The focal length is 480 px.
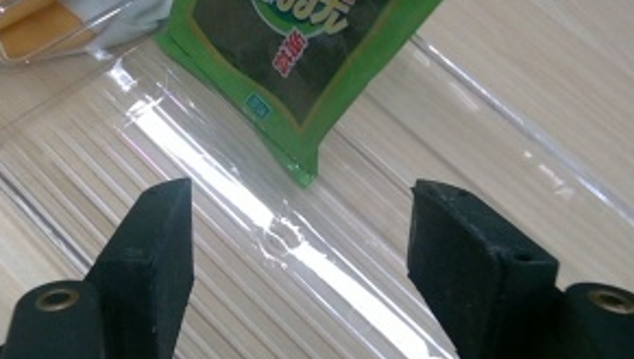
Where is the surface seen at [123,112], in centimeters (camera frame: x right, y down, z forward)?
(-9.8, -3.4, 23.0)

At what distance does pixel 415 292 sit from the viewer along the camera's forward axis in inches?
9.41

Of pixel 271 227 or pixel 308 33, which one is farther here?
pixel 271 227

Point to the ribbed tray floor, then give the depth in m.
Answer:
(236, 240), 0.221 m

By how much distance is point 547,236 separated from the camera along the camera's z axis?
0.918ft

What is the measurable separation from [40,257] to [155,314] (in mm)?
154

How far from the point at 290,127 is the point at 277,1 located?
5.5 cm

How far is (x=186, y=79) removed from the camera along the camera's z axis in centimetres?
25.0

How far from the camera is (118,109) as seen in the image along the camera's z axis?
0.756 ft

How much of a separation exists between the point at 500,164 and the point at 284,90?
147mm

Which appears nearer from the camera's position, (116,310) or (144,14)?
(116,310)

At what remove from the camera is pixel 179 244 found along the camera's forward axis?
85 mm

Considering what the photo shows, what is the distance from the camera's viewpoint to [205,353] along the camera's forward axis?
196 mm

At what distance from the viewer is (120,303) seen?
6.8cm

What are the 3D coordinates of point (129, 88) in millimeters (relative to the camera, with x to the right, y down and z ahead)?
(-98, -48, 237)

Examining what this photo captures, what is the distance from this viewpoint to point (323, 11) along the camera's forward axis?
0.629ft

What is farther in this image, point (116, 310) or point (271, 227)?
point (271, 227)

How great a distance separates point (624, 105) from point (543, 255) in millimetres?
330
